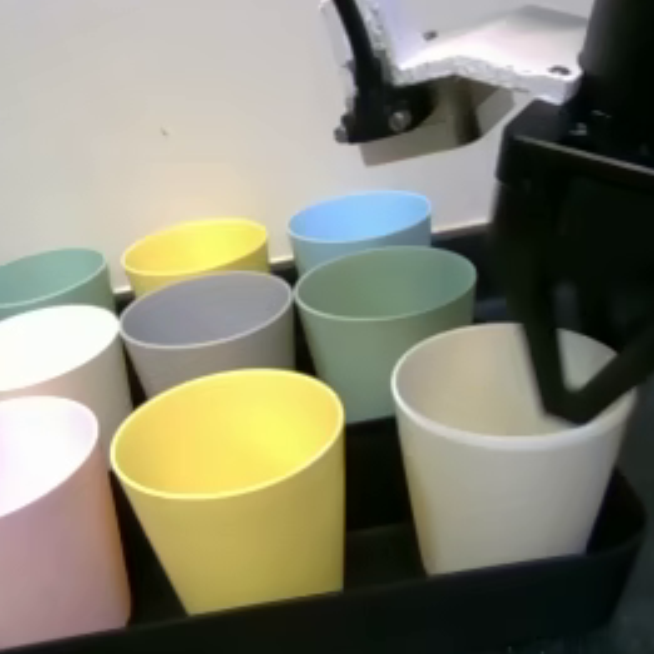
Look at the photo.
If this image were shown on a transparent display and viewed from its front, is the pink cup at 13,545 to the right or left of the white cup at 509,469?
left

A gripper sweeps horizontally across the image from the left edge to the right edge. Which does it pass first, the white cup at 509,469 or the yellow cup at 231,444?
the yellow cup

Leave the rightmost of the two items and take the other. Which one gets taken, the yellow cup at 231,444 or the pink cup at 13,545?
the pink cup

